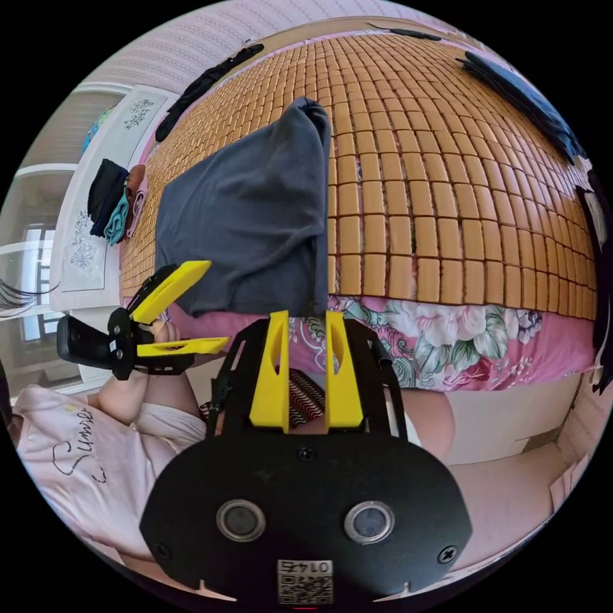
farther one between pixel [410, 165] and pixel [190, 434]: Pixel [190, 434].
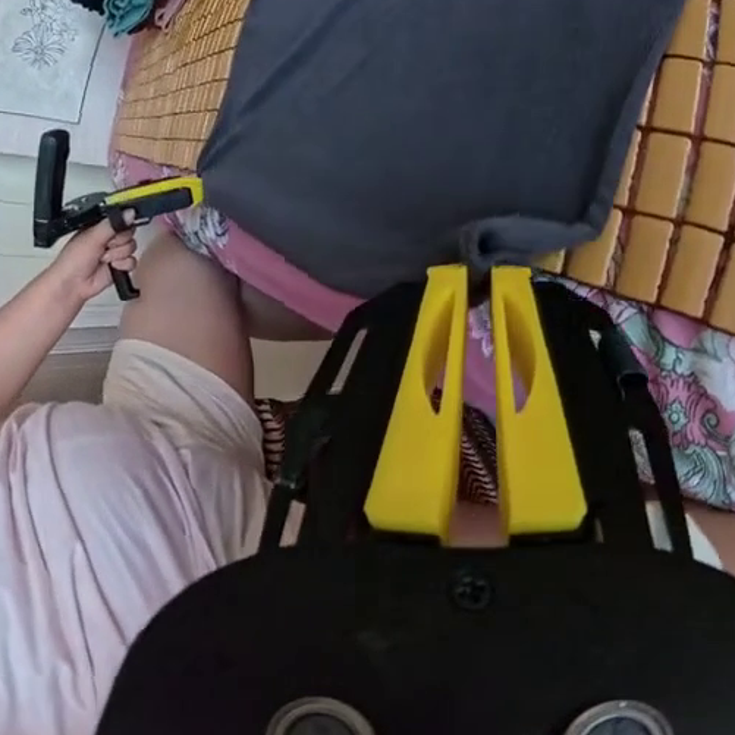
farther one between pixel [169, 373] and pixel [395, 81]: Pixel [169, 373].
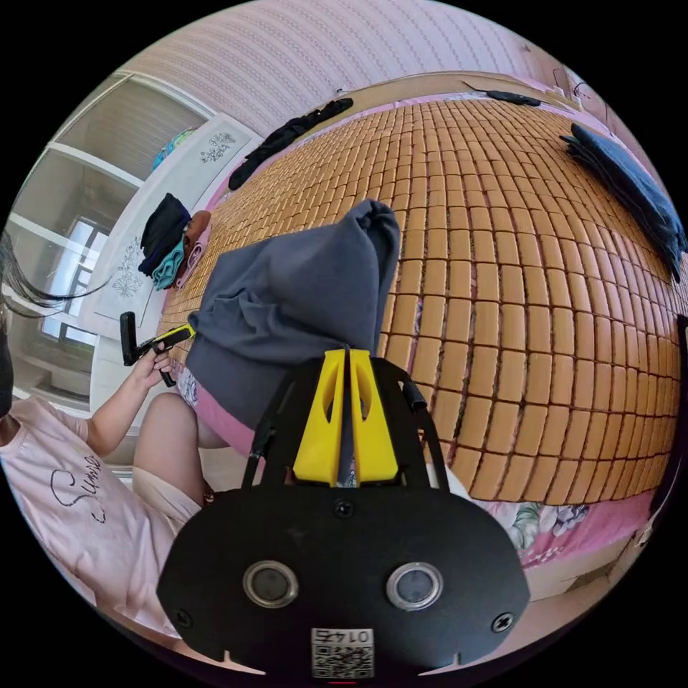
farther one between pixel [418, 190] and pixel [194, 448]: Pixel [194, 448].
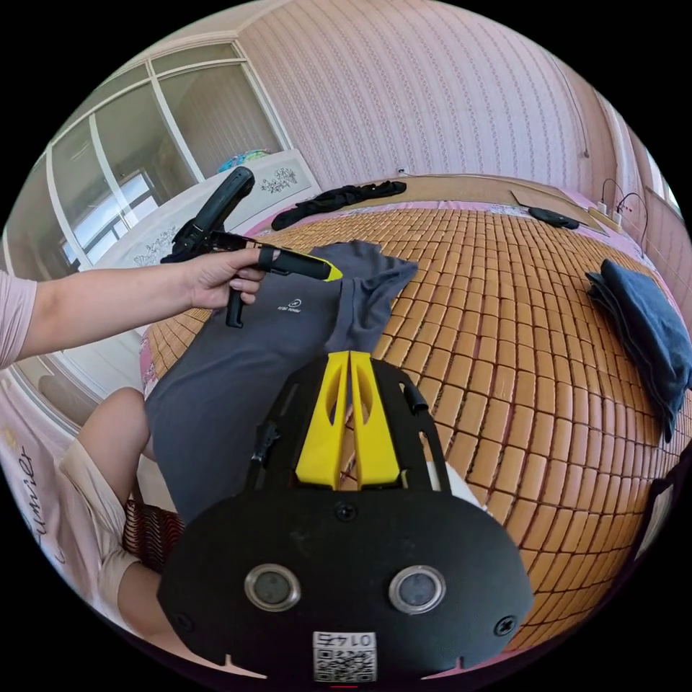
farther one between pixel [449, 202] and pixel [428, 346]: Pixel [449, 202].
